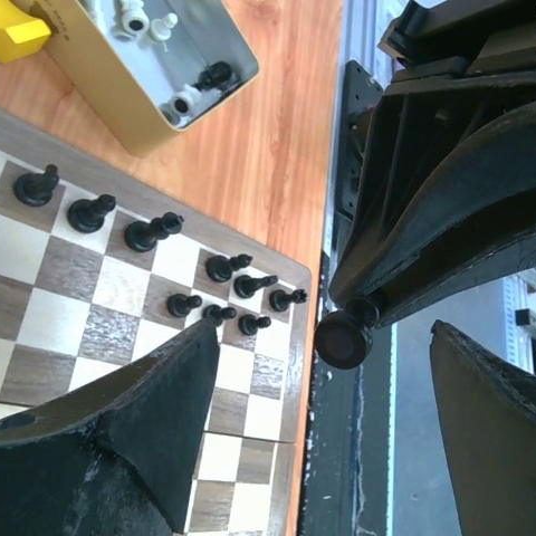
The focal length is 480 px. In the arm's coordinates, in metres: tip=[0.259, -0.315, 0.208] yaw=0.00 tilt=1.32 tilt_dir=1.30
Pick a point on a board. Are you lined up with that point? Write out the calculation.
Board: at (5, 309)
Spot straight below the gripper: (323, 328)
Error right in the picture ≈ -0.048 m
Error up in the picture ≈ 0.024 m
Picture right, in the arm's axes = (cos(yaw), sin(yaw)) = (cos(0.00), sin(0.00)) = (1.000, 0.000)
Picture up, in the arm's axes = (-sin(yaw), cos(yaw)) = (0.000, 1.000)
Move = error right × picture right + error up × picture up = -0.048 × (1.000, 0.000) + 0.024 × (0.000, 1.000) = (-0.048, 0.024) m
Target = tip + move = (0.259, -0.315) + (-0.048, 0.024) = (0.211, -0.291) m
Length of the move = √((-0.048)² + 0.024²) = 0.054 m
Lined up (within 0.02 m)? 0.054 ≥ 0.02, so no
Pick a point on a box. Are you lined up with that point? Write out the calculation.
Box: at (140, 97)
Spot straight below the gripper: (323, 328)
Error right in the picture ≈ -0.007 m
Error up in the picture ≈ 0.161 m
Picture right, in the arm's axes = (cos(yaw), sin(yaw)) = (cos(0.00), sin(0.00)) = (1.000, 0.000)
Picture up, in the arm's axes = (-sin(yaw), cos(yaw)) = (0.000, 1.000)
Move = error right × picture right + error up × picture up = -0.007 × (1.000, 0.000) + 0.161 × (0.000, 1.000) = (-0.007, 0.161) m
Target = tip + move = (0.259, -0.315) + (-0.007, 0.161) = (0.252, -0.154) m
Length of the move = √((-0.007)² + 0.161²) = 0.161 m
Lined up (within 0.02 m)? 0.161 ≥ 0.02, so no
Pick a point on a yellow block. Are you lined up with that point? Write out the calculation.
Yellow block: at (15, 32)
Spot straight below the gripper: (323, 328)
Error right in the picture ≈ -0.073 m
Error up in the picture ≈ 0.175 m
Picture right, in the arm's axes = (cos(yaw), sin(yaw)) = (cos(0.00), sin(0.00)) = (1.000, 0.000)
Picture up, in the arm's axes = (-sin(yaw), cos(yaw)) = (0.000, 1.000)
Move = error right × picture right + error up × picture up = -0.073 × (1.000, 0.000) + 0.175 × (0.000, 1.000) = (-0.073, 0.175) m
Target = tip + move = (0.259, -0.315) + (-0.073, 0.175) = (0.186, -0.140) m
Length of the move = √((-0.073)² + 0.175²) = 0.190 m
Lined up (within 0.02 m)? 0.190 ≥ 0.02, so no
